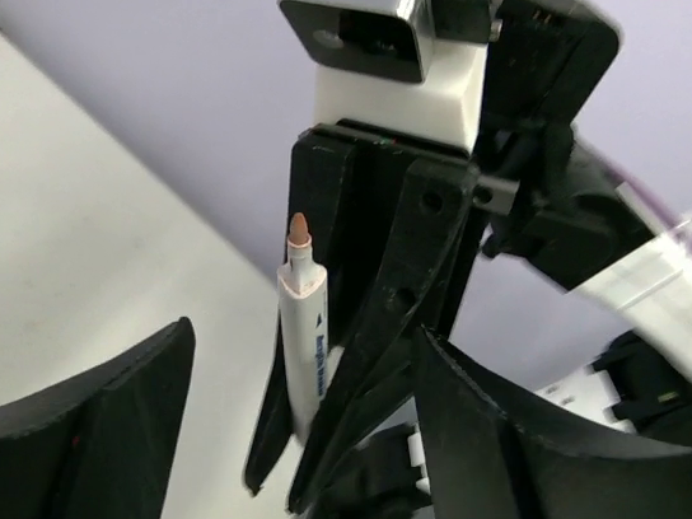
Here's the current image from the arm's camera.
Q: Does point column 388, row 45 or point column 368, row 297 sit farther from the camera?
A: point column 368, row 297
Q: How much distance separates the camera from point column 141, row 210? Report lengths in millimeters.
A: 646 mm
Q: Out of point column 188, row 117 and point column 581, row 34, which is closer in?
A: point column 581, row 34
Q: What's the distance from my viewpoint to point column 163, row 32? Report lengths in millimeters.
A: 659 mm
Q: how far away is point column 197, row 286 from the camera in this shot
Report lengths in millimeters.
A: 638 mm
